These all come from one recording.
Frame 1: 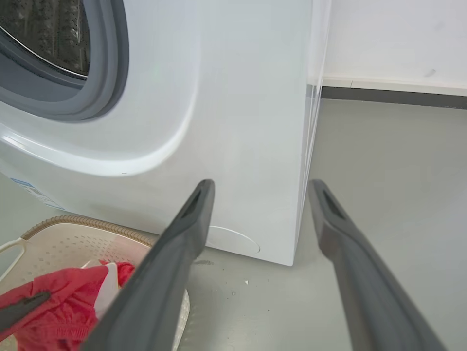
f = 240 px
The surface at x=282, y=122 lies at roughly 18.6 centimetres from the camera.
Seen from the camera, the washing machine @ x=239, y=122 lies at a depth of 20.0 centimetres.
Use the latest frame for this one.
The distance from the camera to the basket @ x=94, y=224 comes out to 41.1 centimetres.
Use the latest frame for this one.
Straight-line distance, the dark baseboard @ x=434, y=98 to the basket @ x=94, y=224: 91.4 centimetres.
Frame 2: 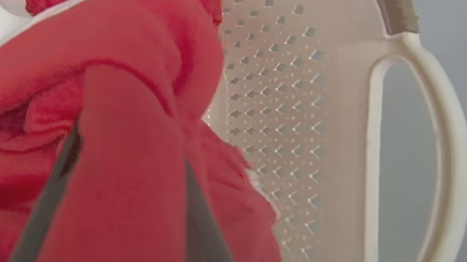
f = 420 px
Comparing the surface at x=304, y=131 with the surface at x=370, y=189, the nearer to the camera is the surface at x=370, y=189.
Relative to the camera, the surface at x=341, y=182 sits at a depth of 23.2 centimetres.
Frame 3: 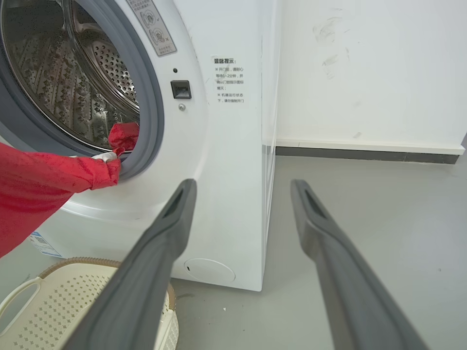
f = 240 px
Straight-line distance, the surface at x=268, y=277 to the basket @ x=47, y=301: 48.1 centimetres.
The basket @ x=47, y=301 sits 48.1 centimetres from the camera.
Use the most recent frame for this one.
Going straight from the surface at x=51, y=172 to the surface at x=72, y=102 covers 46.5 centimetres.
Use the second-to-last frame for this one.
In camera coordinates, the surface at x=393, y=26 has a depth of 21.0 centimetres.
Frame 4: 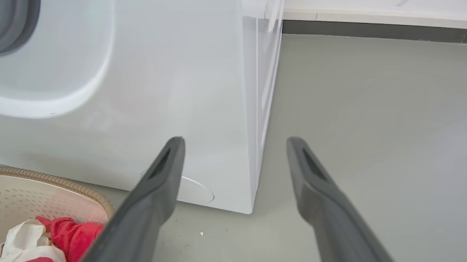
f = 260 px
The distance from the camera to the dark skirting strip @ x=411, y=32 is 70.1 centimetres.
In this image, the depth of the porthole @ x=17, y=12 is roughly 21.0 centimetres.
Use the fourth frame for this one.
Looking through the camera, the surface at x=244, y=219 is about 45.3 centimetres away.
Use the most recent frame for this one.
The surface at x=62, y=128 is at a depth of 32.0 centimetres.
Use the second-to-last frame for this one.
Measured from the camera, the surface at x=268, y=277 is 59.4 centimetres away.
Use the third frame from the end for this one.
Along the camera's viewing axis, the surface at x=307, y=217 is 24.6 centimetres out.
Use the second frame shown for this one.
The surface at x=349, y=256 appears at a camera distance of 21.6 centimetres.
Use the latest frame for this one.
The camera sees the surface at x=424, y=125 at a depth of 54.1 centimetres.
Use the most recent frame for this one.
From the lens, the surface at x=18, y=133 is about 36.7 centimetres away.
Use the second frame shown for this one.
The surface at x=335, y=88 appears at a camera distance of 24.1 centimetres.
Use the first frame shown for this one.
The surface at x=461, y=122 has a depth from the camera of 60.3 centimetres.
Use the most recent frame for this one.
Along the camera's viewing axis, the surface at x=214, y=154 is 29.6 centimetres out.
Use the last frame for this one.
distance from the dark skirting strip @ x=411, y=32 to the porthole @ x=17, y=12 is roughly 85.2 centimetres
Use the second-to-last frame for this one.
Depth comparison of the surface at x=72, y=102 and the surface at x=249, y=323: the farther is the surface at x=72, y=102.
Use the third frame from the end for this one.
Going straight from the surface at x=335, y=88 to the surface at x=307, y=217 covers 7.1 centimetres.
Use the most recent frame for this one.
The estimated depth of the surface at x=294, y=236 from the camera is 42.8 centimetres.
